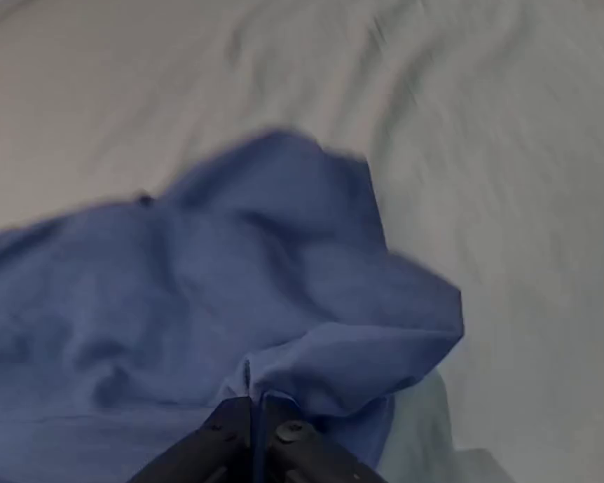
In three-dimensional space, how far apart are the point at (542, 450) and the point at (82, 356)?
207 mm
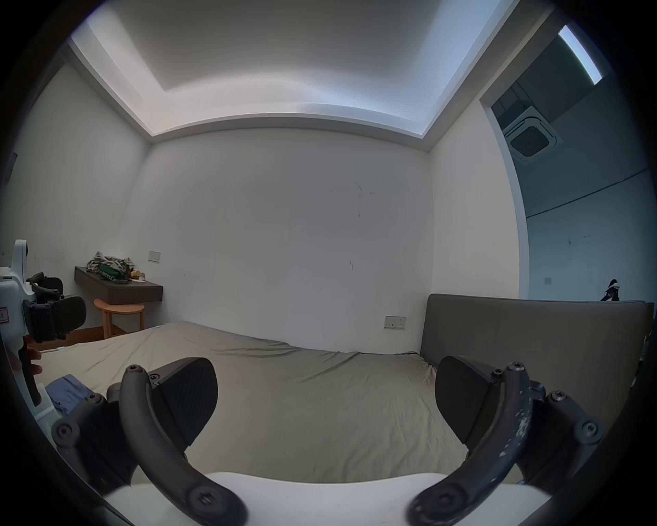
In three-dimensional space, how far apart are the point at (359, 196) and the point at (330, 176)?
289 mm
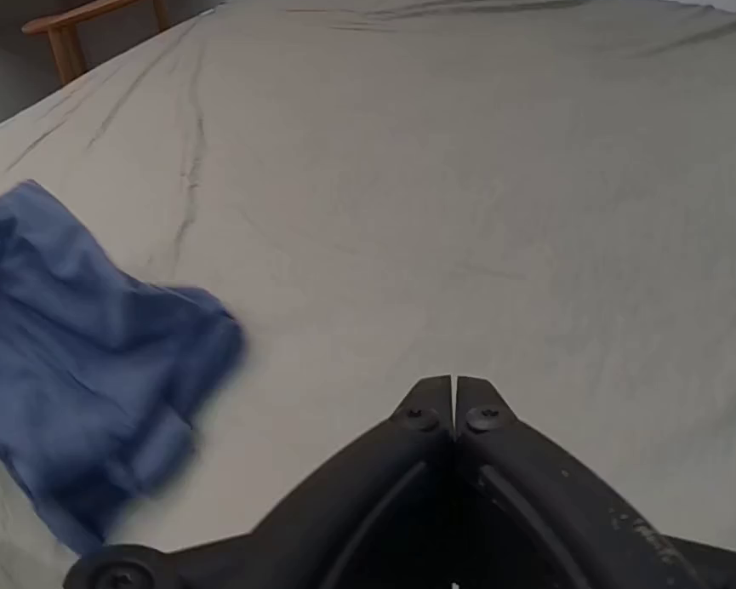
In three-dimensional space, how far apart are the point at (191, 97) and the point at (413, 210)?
460 mm
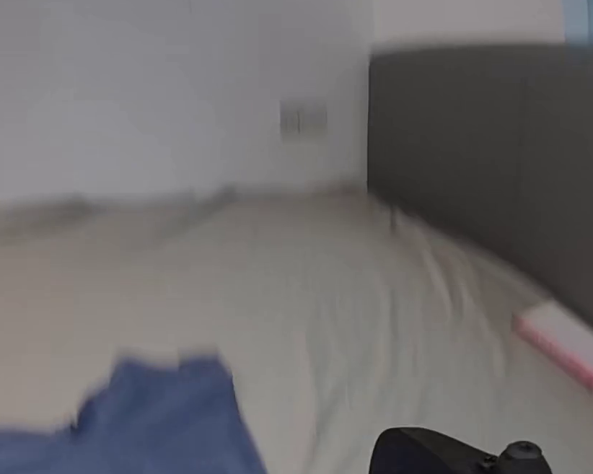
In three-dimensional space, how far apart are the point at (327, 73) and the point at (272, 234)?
690 mm
